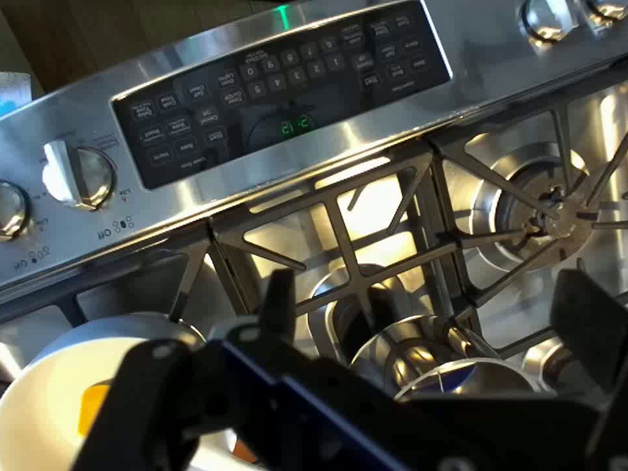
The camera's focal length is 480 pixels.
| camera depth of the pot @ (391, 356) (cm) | 45 |
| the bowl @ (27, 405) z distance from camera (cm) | 38 |
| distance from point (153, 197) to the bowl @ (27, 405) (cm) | 19 |
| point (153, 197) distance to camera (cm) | 41 |
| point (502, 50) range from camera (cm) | 44 |
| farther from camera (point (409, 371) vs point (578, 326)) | point (409, 371) |
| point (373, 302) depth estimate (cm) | 48 |
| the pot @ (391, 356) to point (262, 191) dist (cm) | 20 |
